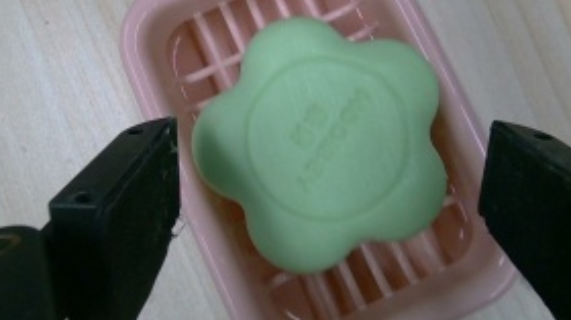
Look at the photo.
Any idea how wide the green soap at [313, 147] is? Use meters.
That'd be about 0.063 meters.
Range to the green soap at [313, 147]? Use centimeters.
10.5 centimeters from the camera.
